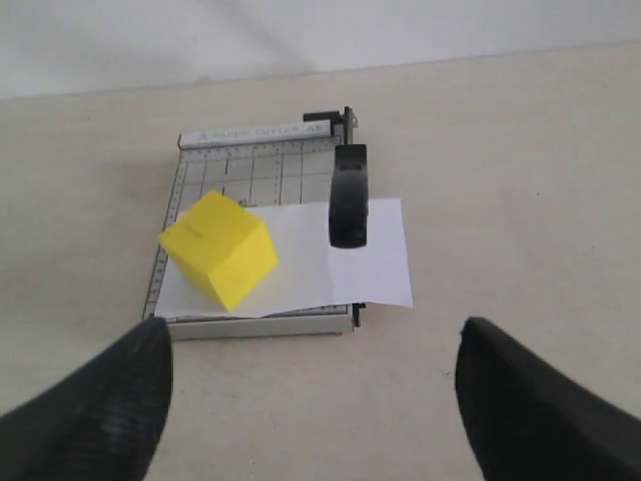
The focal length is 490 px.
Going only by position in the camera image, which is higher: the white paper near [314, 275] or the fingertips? The white paper near [314, 275].
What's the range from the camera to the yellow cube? 37.6 cm.
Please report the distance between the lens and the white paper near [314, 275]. 41.4 cm.
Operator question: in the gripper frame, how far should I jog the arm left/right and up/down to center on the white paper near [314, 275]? 0.2 cm right, then 11.3 cm down.
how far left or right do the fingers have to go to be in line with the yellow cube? 7.1 cm left.
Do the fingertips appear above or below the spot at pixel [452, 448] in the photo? Above.
